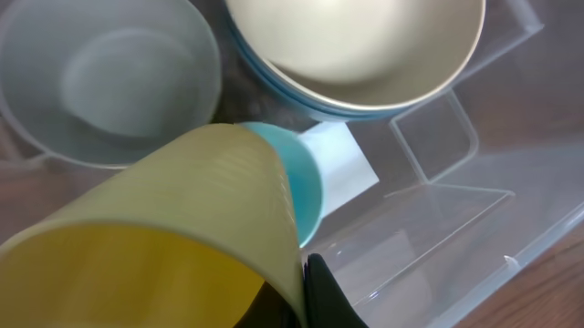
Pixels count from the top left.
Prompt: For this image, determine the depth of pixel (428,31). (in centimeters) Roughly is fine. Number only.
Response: 22

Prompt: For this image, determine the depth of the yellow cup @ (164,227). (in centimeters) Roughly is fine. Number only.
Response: 7

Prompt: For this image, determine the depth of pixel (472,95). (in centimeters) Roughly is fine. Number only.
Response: 31

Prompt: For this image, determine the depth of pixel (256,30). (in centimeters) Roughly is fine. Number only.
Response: 23

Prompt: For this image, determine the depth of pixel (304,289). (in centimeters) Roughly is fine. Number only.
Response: 7

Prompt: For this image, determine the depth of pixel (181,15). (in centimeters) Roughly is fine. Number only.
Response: 19

